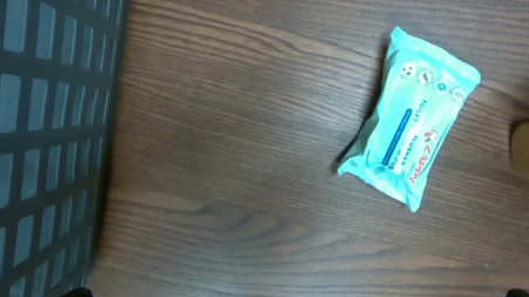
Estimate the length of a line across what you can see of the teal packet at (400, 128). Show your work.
Real size ≈ 12.2 cm
Opposite edges: (373, 185), (440, 48)
Size in pixels = √((440 − 373)² + (185 − 48)²) = 153 px
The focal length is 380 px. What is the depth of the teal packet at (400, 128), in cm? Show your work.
Depth = focal length × real size / size in pixels = 380 × 12.2 / 153 = 30.3 cm
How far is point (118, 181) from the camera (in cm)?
34.4
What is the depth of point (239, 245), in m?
0.35
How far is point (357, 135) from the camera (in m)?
0.34
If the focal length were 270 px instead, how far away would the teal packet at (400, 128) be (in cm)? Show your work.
Depth = focal length × real size / size in pixels = 270 × 12.2 / 153 = 21.5 cm
